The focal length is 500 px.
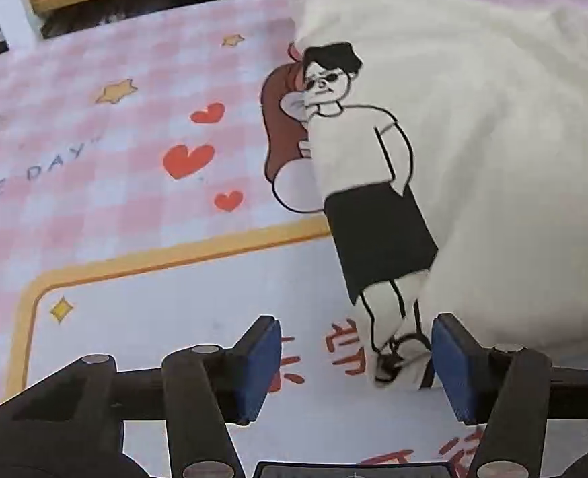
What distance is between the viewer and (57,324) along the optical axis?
0.239 m

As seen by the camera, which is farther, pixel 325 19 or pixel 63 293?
pixel 325 19

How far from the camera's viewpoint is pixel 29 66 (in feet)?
1.451

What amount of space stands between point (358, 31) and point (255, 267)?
185mm

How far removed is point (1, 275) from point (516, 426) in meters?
0.288

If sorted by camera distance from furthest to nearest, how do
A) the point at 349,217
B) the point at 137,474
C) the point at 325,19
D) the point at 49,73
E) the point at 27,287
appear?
the point at 49,73, the point at 325,19, the point at 27,287, the point at 349,217, the point at 137,474

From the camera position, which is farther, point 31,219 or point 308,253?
point 31,219

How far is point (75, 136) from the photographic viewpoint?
1.133 ft

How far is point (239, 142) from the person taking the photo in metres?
0.311

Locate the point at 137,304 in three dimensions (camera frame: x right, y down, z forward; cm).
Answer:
(-7.8, 3.3, 24.1)

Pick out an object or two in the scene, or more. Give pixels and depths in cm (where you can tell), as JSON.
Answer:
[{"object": "cream T-shirt", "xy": [525, 172]}, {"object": "pink checked mat", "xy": [40, 159], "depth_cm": 33.3}]

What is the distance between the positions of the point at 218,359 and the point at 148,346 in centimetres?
13.5

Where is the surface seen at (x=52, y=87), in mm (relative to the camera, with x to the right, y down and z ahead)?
(-222, -131, 403)

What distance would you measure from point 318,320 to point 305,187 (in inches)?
3.43

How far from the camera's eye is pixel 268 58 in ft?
1.235

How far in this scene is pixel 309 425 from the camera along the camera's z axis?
189 millimetres

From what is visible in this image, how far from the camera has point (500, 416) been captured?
72mm

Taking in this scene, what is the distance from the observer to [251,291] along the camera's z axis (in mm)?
236
